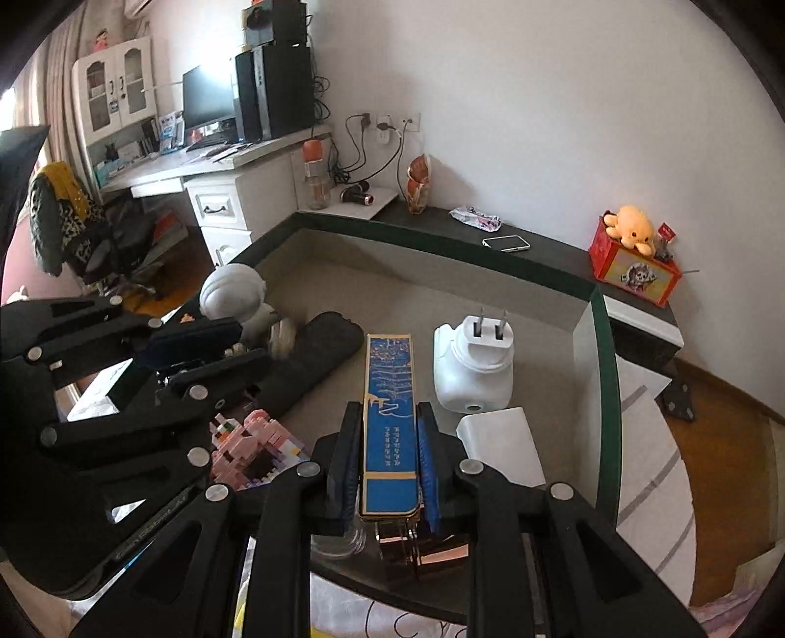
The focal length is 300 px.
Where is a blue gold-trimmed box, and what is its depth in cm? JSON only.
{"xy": [391, 492], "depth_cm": 8.4}
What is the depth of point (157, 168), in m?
0.93
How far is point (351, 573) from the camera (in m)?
0.12
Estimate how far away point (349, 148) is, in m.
1.06
